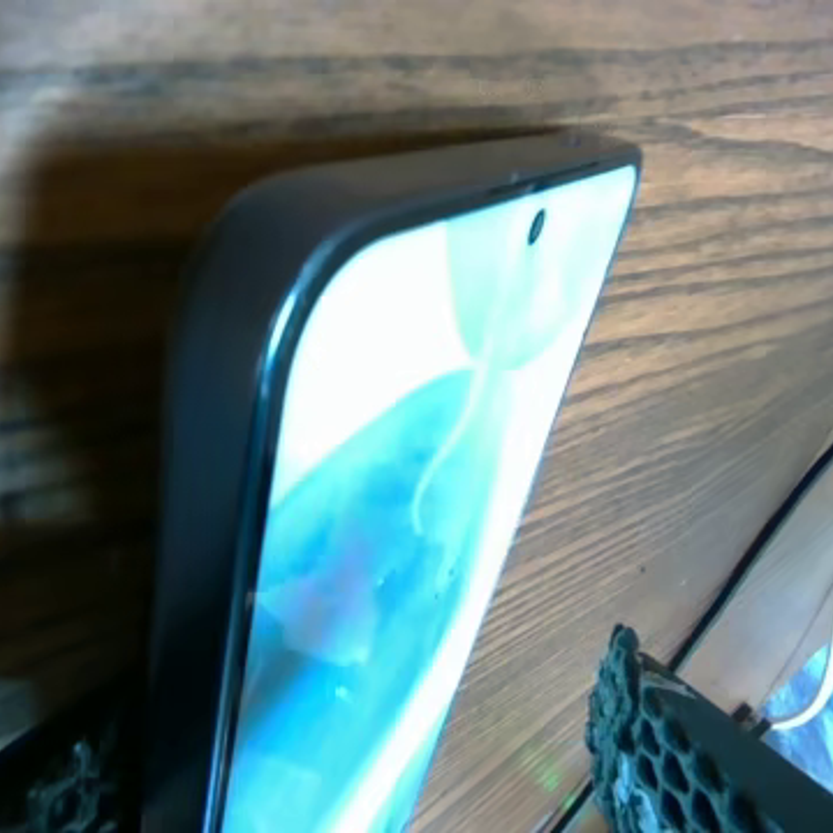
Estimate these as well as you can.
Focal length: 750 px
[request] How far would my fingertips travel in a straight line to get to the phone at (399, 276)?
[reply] The gap from the gripper tips to the phone at (399, 276) is around 5.6 centimeters.
